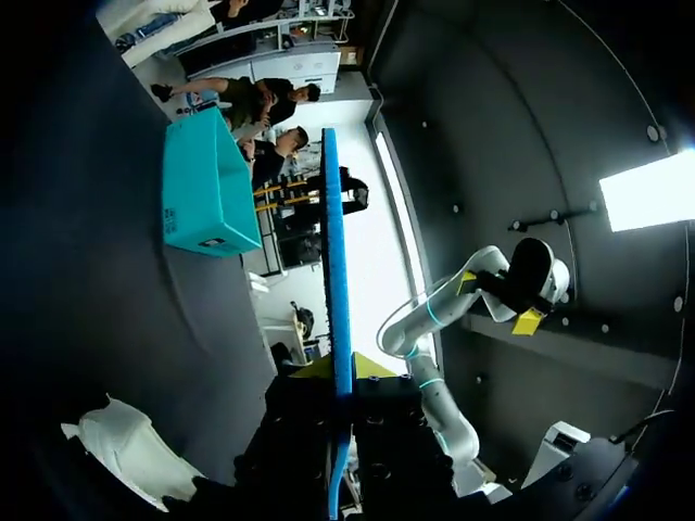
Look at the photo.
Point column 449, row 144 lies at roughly 2.69 metres from the camera.
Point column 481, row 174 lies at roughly 2.32 metres from the camera.
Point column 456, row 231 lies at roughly 3.17 metres from the camera.
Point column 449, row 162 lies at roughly 2.83 metres from the camera.
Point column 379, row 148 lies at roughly 3.16 metres from the camera.
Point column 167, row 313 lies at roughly 0.31 metres from the camera.
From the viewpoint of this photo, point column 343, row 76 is 2.80 metres away.
